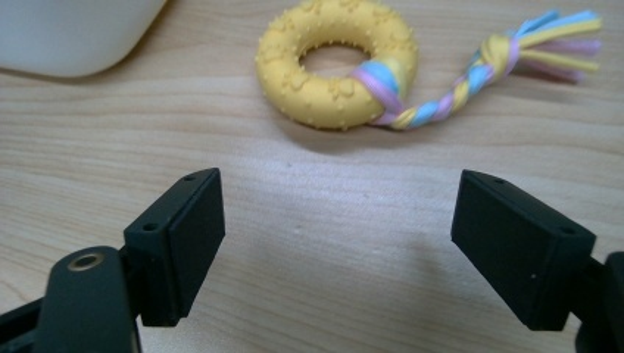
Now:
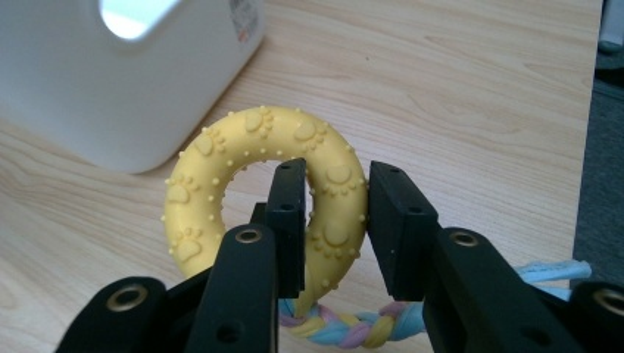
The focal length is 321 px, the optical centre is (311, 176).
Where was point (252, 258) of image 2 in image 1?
on the gripper
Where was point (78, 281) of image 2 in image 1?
[25, 225]
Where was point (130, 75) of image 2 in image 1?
out of view
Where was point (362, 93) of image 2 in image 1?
out of view
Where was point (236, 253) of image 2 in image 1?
on the gripper
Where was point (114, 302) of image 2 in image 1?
on the gripper
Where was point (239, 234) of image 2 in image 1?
on the gripper
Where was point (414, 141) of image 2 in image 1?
out of view
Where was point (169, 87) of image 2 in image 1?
out of view
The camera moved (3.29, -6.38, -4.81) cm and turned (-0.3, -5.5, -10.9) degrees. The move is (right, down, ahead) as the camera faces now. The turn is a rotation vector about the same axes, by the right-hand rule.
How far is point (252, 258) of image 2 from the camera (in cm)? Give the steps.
In image 1: it moves with the camera, so can't triangulate
Estimated depth ≈ 6.4 cm
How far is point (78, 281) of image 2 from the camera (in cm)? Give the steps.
In image 1: (25, 225)
Lens distortion: small
Corrected for the turn = (25, 225) rotated by (0.3, 5.5, 10.9) degrees = (73, 172)
Disparity in y = 172 - 281 = -109 px
Pixels from centre = 172 - 176 = -4 px
Depth = (focal length × move down - pixels from centre × move ahead) / disparity = (321 × (-6.38) - (-4) × (-4.81)) / (-109) = (-2047.98 - 19.24) / (-109) = -2067.22 / (-109) = 19.0 cm
